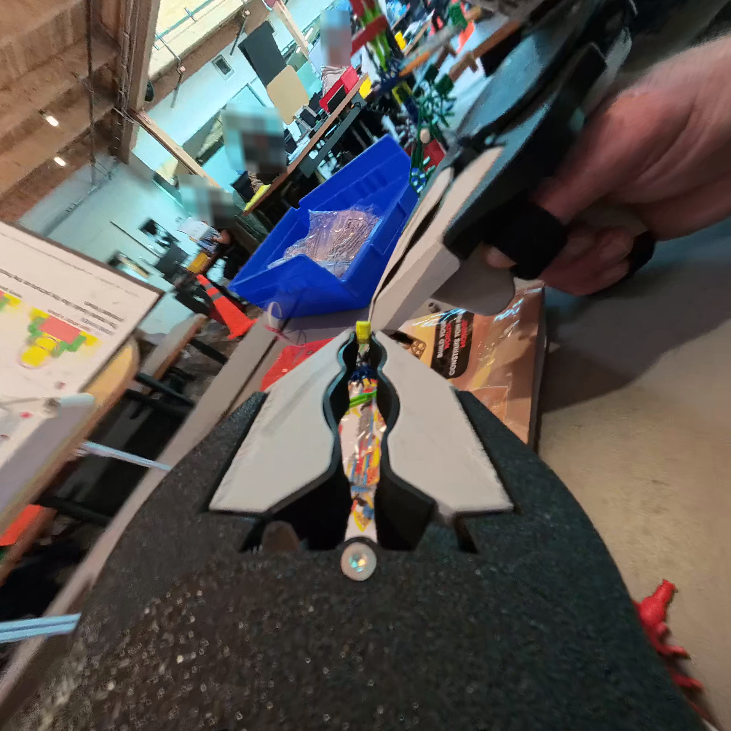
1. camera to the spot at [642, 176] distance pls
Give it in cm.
12.2 cm
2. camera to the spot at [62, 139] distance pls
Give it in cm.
489.4 cm
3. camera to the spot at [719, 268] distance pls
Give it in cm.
16.0 cm
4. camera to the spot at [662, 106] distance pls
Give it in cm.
10.7 cm
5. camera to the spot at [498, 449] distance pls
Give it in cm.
7.6 cm
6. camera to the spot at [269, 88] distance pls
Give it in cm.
200.9 cm
